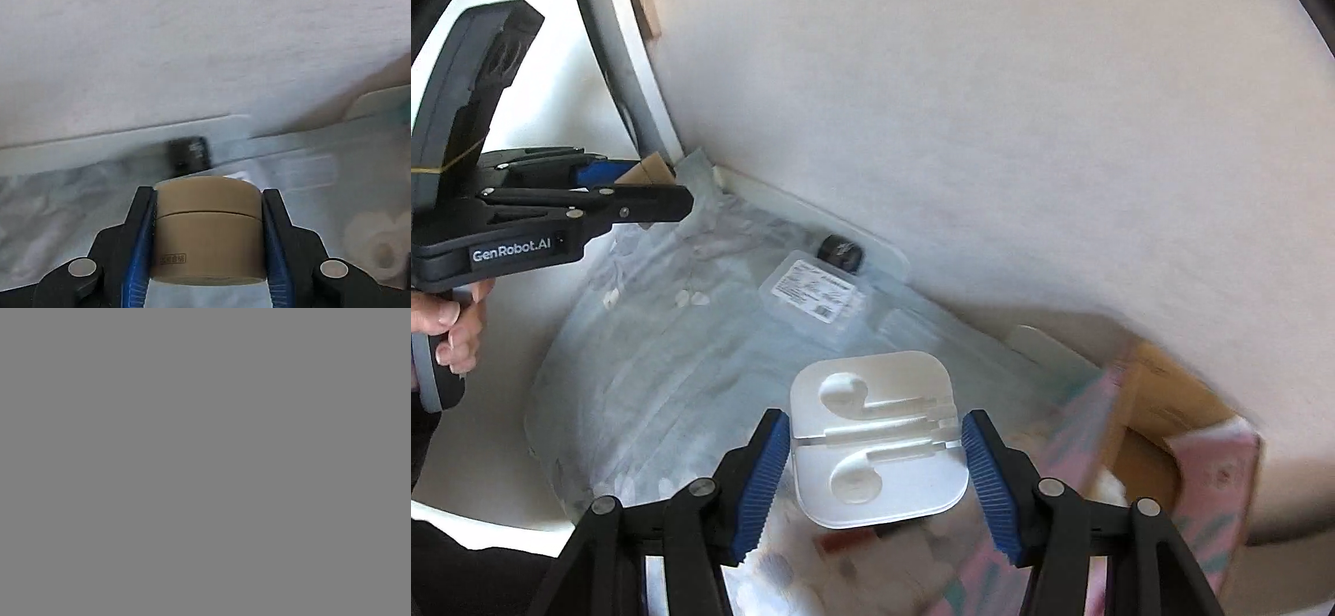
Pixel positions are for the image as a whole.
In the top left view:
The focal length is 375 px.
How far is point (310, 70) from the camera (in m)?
0.276
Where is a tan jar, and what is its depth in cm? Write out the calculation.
Position in the image: (208, 233)
Edge pixels: (208, 176), (208, 286)
Span in pixels = 286 − 176 = 110 px
Actual span ≈ 3.1 cm
Depth = focal length × actual span / span in pixels = 375 × 3.1 / 110 = 10.6 cm
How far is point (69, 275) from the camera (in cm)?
7.5
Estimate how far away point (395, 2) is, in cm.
24.4
